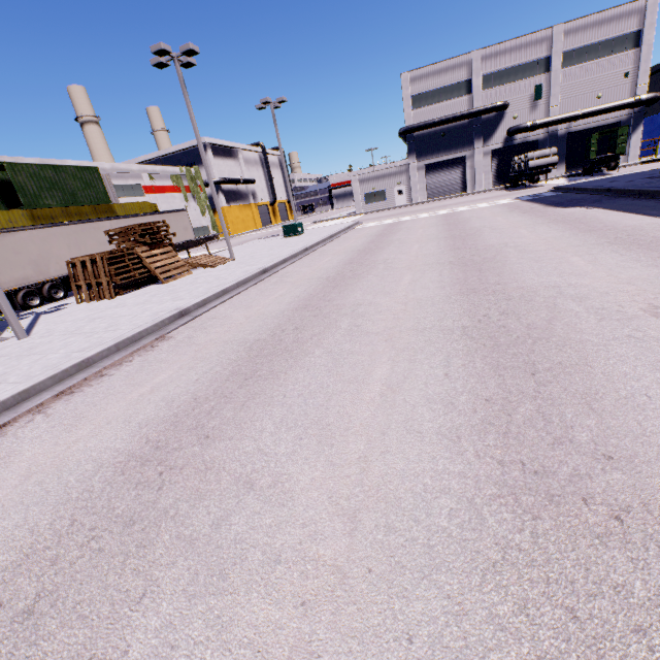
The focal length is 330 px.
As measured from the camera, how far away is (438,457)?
2.85 meters

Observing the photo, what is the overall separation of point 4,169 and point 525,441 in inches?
1233

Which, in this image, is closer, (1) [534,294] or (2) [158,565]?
(2) [158,565]

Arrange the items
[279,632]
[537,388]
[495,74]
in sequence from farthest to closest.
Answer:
[495,74]
[537,388]
[279,632]

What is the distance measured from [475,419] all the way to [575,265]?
19.4ft

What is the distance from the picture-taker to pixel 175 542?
255 centimetres

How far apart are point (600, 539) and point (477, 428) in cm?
117

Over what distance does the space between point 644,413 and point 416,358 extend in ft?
7.60

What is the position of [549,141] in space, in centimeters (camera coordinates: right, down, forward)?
(2586, -2221, 3894)

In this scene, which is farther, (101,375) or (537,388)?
(101,375)

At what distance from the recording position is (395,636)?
1.76 m

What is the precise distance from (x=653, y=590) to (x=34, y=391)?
7.89 m

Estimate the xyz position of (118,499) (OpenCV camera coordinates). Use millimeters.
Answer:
(-1992, 1594, 3102)

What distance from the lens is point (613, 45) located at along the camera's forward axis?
34688mm

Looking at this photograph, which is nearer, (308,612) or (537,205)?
(308,612)

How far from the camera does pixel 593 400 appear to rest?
124 inches

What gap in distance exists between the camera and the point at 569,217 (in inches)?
506

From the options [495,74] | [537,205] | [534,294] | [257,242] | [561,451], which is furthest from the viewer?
[495,74]

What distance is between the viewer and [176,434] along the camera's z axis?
155 inches

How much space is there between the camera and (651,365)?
137 inches

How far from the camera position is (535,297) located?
19.1 ft

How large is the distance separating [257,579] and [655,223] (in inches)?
506

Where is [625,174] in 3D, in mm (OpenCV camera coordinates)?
(20592, -10817, 23000)
